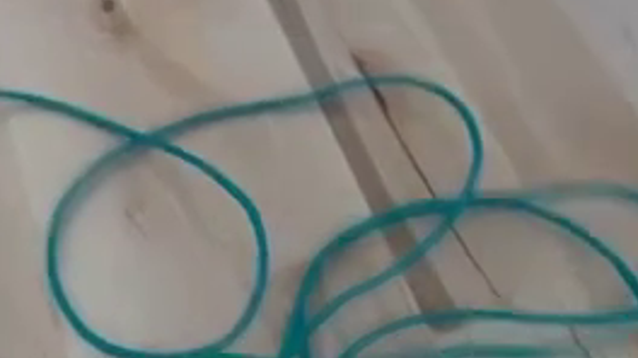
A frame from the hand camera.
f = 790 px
| farther item, pixel (267, 124) vs pixel (235, 332) | pixel (267, 124) |
| nearer the camera, pixel (453, 22) or pixel (124, 218) | pixel (124, 218) |
| depth reading for pixel (286, 105) (millimetres) | 240 |
| pixel (387, 134) camera depth (millimetres) | 237 |
| pixel (610, 47) distance from viewpoint (millimetres) | 263 |
| point-to-point distance pixel (124, 218)–pixel (453, 22) (millimetres) | 124 |
